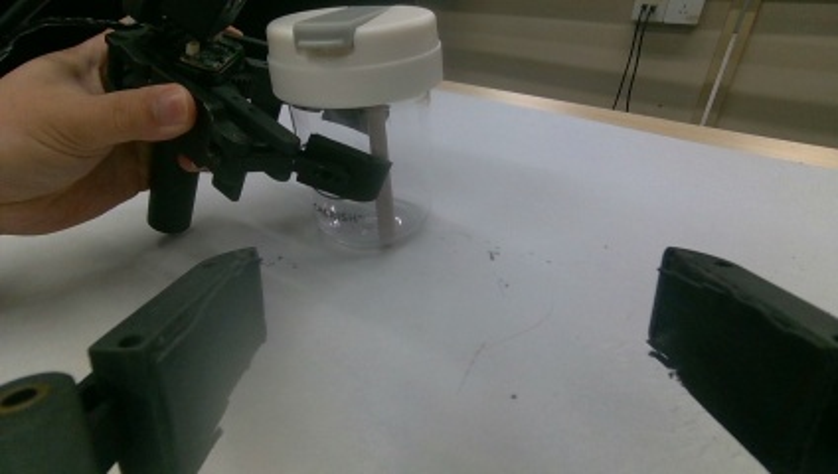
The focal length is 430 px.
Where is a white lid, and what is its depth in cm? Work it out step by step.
Location: (352, 54)
Edges: (268, 61), (440, 53)
Apparent span = √((440 − 268)² + (61 − 53)²) = 172 px
Physical span ≈ 7.5 cm
Depth = focal length × physical span ÷ apparent span = 430 × 7.5 ÷ 172 = 18.8 cm
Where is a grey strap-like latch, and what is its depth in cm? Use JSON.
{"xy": [325, 34], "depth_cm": 16.8}
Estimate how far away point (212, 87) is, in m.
0.189
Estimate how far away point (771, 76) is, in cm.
113.9
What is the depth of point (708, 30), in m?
1.163
